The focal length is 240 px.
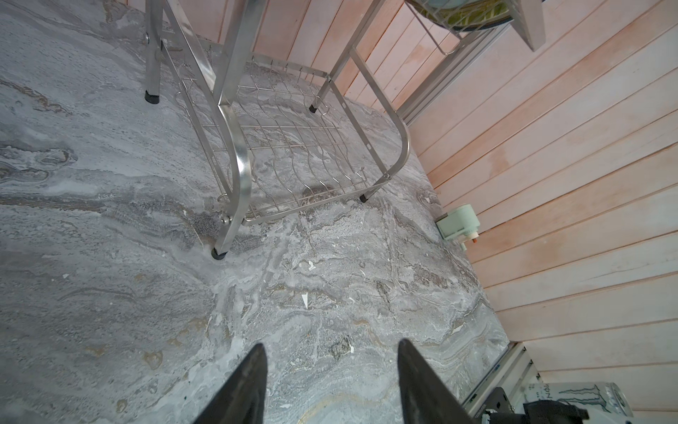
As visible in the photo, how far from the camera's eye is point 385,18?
0.567 metres

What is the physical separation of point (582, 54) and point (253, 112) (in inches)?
29.67

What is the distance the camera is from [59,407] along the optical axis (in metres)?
0.177

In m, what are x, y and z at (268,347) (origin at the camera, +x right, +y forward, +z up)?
(-0.074, 0.276, -0.140)

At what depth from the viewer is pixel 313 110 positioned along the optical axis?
0.545 m

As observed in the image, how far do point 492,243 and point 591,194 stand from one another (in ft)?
0.747

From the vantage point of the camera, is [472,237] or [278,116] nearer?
[278,116]

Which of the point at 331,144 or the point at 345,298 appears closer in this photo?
the point at 345,298

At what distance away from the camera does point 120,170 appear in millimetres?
270

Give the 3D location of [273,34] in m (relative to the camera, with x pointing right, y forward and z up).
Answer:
(-0.128, 0.515, 0.372)

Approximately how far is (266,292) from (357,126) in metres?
0.333

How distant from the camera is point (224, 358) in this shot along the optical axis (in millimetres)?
247

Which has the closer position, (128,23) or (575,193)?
(128,23)

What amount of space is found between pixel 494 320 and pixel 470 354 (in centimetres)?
17.5

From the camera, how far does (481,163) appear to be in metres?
0.707

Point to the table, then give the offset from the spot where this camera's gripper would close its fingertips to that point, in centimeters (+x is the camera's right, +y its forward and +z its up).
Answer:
(109, 293), offset (-20.6, 12.6, -1.4)

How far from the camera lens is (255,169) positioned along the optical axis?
38.1 cm

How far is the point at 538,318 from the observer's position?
61.5 centimetres
